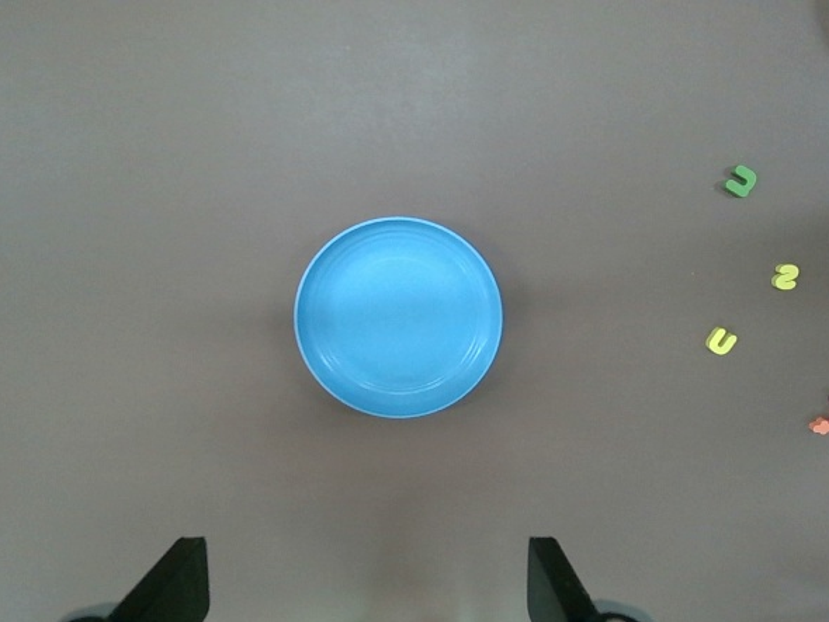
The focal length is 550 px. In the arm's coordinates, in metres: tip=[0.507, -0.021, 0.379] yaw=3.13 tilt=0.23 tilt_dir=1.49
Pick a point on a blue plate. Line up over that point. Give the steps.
Blue plate: at (396, 315)
Going straight down, the gripper lands at: (398, 283)
Gap right in the picture: about -0.002 m
Gap up in the picture: about -0.031 m
Picture right, in the arm's axes = (cos(yaw), sin(yaw)) = (cos(3.13), sin(3.13)) = (-1.000, 0.012)
Picture up, in the arm's axes = (-sin(yaw), cos(yaw)) = (-0.012, -1.000)
Move = gap right * picture right + gap up * picture up = -0.002 * (-1.000, 0.012) + (-0.031) * (-0.012, -1.000) = (0.002, 0.031) m
Target = tip + move = (0.507, -0.021) + (0.002, 0.031) = (0.509, 0.010) m
Distance to move = sqrt(0.002^2 + 0.031^2) = 0.031 m
Lined up already (within 0.02 m)? 0.031 >= 0.02, so no
